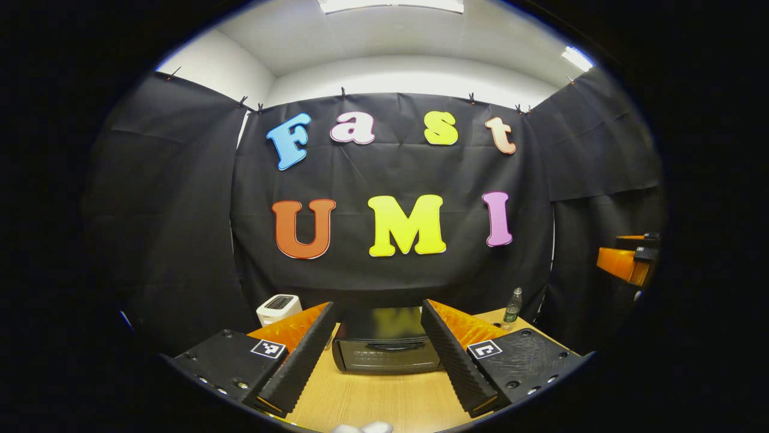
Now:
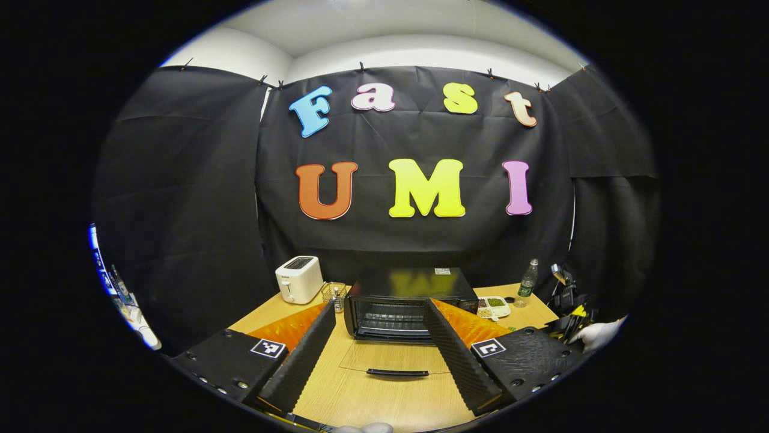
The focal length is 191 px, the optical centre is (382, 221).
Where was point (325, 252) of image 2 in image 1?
[306, 291]
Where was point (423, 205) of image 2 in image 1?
[404, 243]
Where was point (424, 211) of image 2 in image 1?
[405, 250]
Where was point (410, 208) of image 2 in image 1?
[391, 247]
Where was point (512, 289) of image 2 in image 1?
[497, 315]
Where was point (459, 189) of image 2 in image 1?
[439, 225]
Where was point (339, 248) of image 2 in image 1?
[320, 287]
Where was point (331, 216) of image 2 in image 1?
[309, 255]
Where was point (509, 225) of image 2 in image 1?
[490, 256]
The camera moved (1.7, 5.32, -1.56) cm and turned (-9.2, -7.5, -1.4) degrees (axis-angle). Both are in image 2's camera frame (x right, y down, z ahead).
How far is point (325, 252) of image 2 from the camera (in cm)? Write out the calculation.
Same point in image 1: (306, 291)
Lens distortion: too large to triangulate
Depth ≈ 81.3 cm
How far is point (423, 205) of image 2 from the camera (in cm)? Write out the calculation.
Same point in image 1: (404, 243)
Lens distortion: small
Without the rotation = (404, 243) rotated by (9.2, 7.5, 1.4) degrees = (430, 213)
Shift in y = 213 − 205 = 8 px, too small to triangulate
Depth ≈ 76.8 cm
